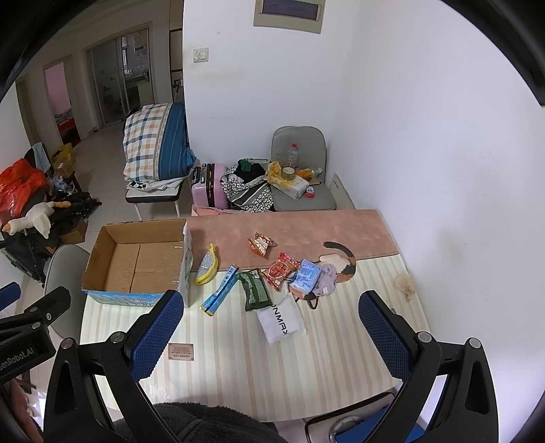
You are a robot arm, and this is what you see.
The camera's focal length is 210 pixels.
> Based on this photo, what's the distance between the small brown card near column 181, row 351 and the green packet near column 255, row 290 in millimeters? Just the number.
291
> Of the blue stick pack near column 219, row 294 and the orange snack bag near column 260, row 243, which lies nearer to the camera?
blue stick pack
> When you look at this picture and think about how far things are from the camera, which would you say is nearer, the white pouch near column 280, row 322 or the empty cardboard box?
white pouch
> Ignore everything else; how wide is the blue tissue pack near column 306, row 276 in millimeters? Just the number.
68
